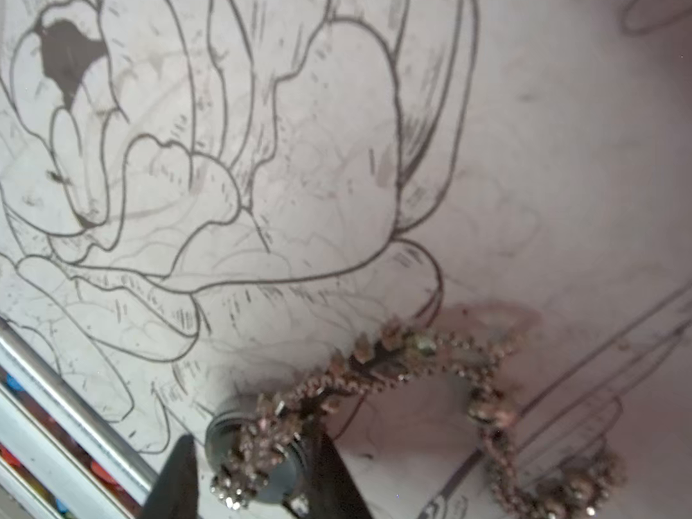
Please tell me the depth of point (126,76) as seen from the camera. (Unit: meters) 0.074 m, roughly.
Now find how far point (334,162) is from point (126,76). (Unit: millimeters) My estimate is 43 mm.
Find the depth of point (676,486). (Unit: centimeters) I'd say 9.9 cm.
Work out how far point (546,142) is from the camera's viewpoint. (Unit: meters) Around 0.074 m.
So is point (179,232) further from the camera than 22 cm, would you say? No.
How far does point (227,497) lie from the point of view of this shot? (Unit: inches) I'd estimate 4.1 in.
